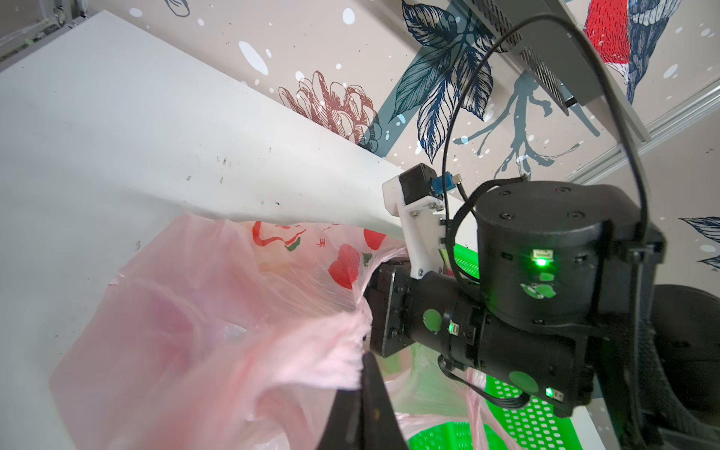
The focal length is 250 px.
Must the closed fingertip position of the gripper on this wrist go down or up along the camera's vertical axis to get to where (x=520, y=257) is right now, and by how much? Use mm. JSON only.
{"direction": "up", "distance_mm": 33}

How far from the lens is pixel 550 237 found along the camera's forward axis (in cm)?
11.4

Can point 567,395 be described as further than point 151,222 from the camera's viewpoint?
No

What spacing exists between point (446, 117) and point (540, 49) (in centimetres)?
26.8

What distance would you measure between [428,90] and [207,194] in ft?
1.648

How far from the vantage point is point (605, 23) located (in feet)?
1.652

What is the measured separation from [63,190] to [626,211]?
0.451m

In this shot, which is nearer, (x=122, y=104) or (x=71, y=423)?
(x=71, y=423)

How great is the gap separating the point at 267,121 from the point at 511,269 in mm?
496

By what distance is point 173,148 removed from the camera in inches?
13.99

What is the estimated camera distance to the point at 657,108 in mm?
642

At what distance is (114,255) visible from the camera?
0.256 metres

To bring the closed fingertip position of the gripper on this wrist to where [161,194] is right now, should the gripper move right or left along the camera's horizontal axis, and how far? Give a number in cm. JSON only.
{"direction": "left", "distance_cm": 24.5}

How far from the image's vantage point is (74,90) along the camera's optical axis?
0.319 metres

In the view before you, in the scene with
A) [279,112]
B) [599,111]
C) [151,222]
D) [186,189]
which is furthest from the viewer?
[599,111]

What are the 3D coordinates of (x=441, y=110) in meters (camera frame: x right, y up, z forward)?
(0.205, 0.254, 0.623)

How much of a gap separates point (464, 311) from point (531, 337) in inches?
1.58

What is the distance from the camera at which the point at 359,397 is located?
0.072 m

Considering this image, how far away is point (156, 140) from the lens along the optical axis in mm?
347

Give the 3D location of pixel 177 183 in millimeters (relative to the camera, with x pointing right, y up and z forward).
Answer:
(-237, 45, 331)

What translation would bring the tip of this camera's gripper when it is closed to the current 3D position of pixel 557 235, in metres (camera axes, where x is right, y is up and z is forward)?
(0.089, 0.044, 0.017)

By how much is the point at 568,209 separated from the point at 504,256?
3.6 centimetres

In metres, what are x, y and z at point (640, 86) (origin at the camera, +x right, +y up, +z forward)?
(0.672, 0.298, 0.598)

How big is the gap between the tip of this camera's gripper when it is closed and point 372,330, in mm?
107

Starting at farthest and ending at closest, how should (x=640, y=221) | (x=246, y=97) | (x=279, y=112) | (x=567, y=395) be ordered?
(x=279, y=112) → (x=246, y=97) → (x=567, y=395) → (x=640, y=221)

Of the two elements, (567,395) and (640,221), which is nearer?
(640,221)

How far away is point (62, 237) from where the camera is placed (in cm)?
24.1
